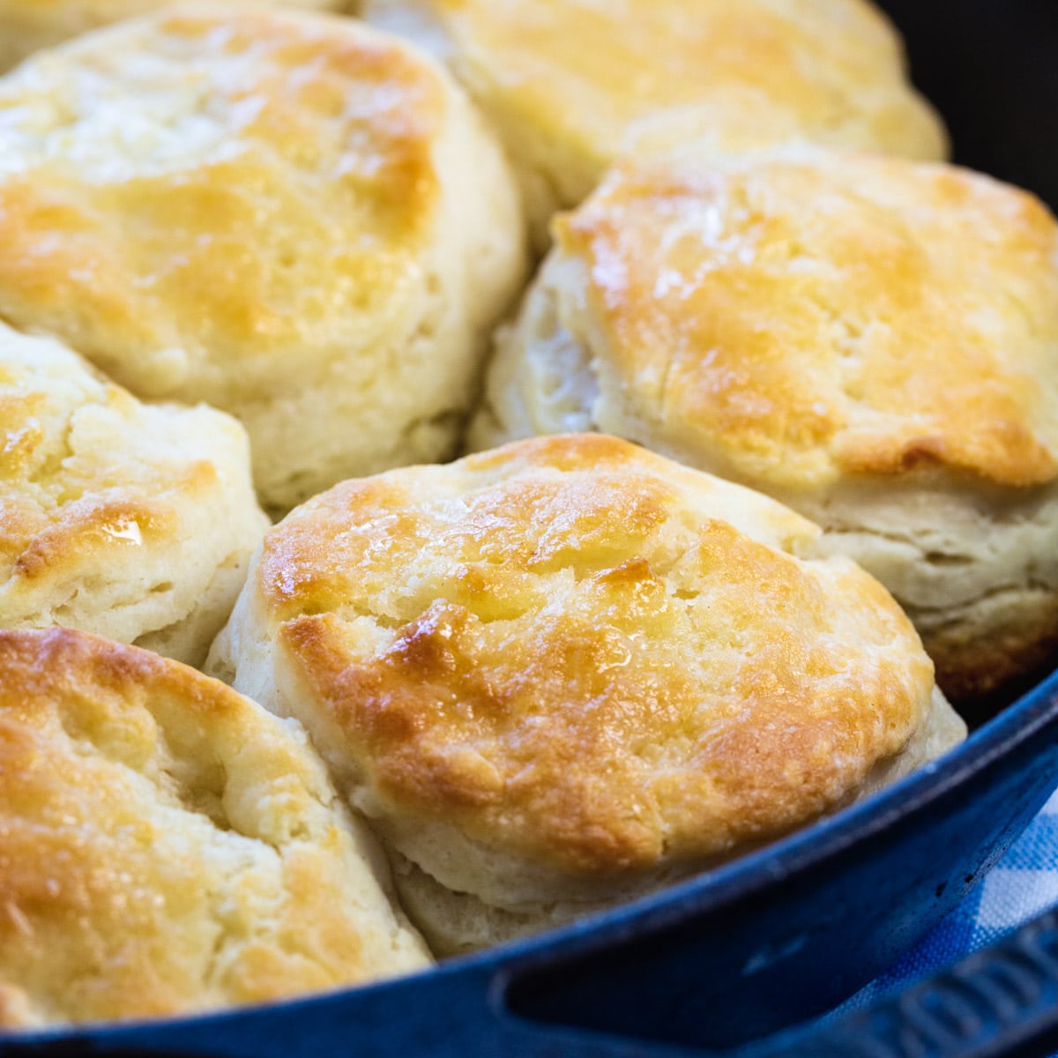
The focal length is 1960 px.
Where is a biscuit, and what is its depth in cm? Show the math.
Pixel: (573, 673)
Edges: (219, 641), (959, 720)
Apparent size = √((959 - 219)² + (720 - 641)²) = 744 px
True size ≈ 7.3 cm
Distance = focal length × true size / apparent size = 1960 × 7.3 / 744 = 19.2 cm
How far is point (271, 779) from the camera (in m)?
0.184
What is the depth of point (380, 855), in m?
0.189
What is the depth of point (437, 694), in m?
0.189
